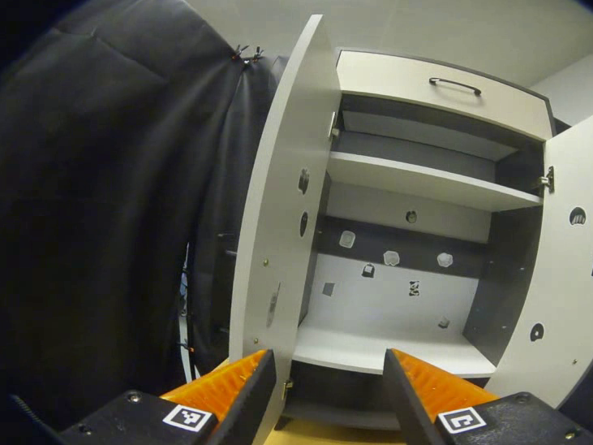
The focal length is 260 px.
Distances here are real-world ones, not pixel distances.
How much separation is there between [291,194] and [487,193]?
43.3 centimetres

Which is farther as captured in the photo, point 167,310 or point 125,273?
point 167,310

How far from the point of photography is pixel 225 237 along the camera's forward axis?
2.686 ft

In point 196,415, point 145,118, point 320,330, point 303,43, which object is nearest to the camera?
point 196,415

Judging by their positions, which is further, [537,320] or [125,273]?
[125,273]

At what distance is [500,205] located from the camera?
0.492m

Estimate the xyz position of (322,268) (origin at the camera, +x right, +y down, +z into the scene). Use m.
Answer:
(0.074, 0.150, 0.734)

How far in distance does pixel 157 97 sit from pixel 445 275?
941 mm

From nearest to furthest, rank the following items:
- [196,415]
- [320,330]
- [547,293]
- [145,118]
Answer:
[196,415], [547,293], [145,118], [320,330]

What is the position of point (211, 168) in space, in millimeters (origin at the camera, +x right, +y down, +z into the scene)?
(-277, -197, 790)

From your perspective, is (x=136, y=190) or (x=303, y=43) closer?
(x=303, y=43)

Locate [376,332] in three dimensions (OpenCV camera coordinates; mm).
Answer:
(214, 343, 628)

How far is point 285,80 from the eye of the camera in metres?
0.221

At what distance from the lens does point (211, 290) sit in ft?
2.697

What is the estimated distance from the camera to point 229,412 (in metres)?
0.072

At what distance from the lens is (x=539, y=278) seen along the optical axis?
0.310 meters

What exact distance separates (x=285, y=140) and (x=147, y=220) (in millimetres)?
520

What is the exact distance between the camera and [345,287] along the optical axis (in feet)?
2.339

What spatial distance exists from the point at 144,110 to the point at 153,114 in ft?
0.110

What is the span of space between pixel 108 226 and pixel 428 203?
81.3 centimetres

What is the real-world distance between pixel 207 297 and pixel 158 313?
191mm

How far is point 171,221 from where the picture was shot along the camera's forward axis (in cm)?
68.5

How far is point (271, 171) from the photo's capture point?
22.7 centimetres
